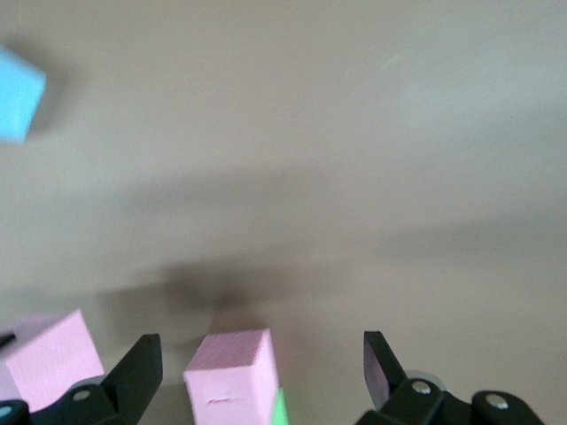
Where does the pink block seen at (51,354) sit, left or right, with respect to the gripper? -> left
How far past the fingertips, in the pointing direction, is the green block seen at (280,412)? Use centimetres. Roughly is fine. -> ~14 centimetres
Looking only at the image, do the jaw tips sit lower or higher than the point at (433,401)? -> higher
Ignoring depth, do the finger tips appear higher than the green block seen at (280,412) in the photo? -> yes
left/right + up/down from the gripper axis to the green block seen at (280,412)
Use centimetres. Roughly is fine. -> right: 1 centimetre / down: 14 centimetres
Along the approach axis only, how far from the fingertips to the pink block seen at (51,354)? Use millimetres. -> ~96 millimetres
